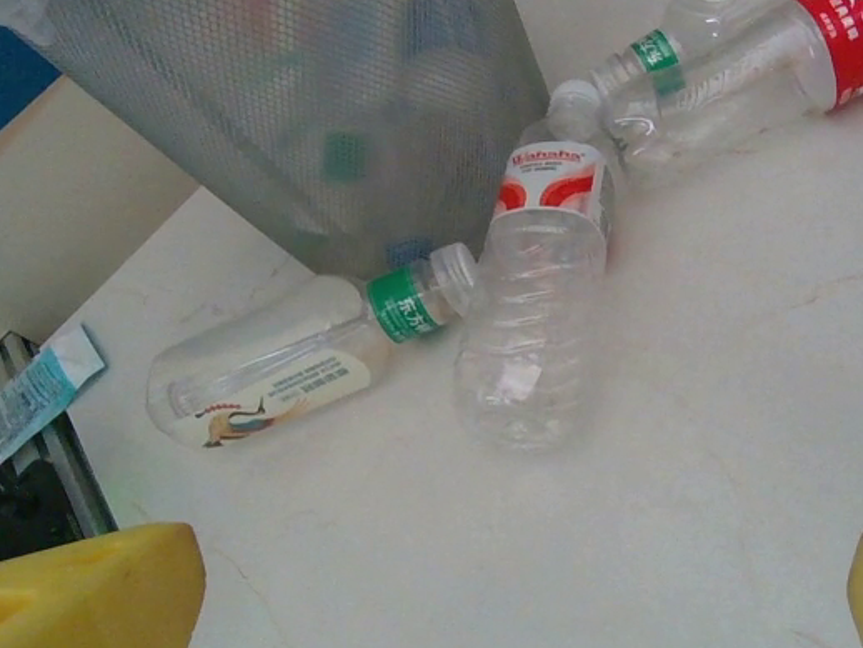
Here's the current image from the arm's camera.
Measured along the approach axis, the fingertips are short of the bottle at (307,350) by 0.247 metres.
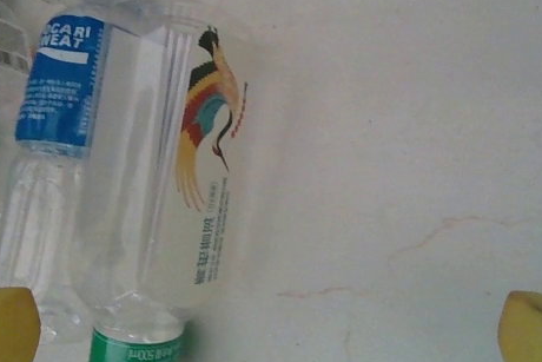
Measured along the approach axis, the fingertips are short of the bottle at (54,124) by 0.140 metres.
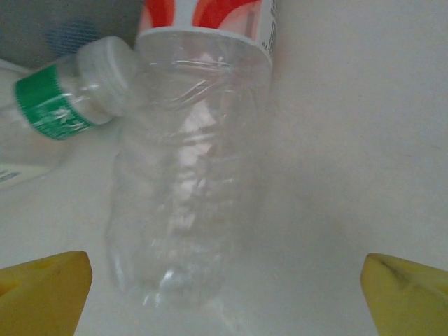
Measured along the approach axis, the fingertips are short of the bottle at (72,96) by 0.071 metres.
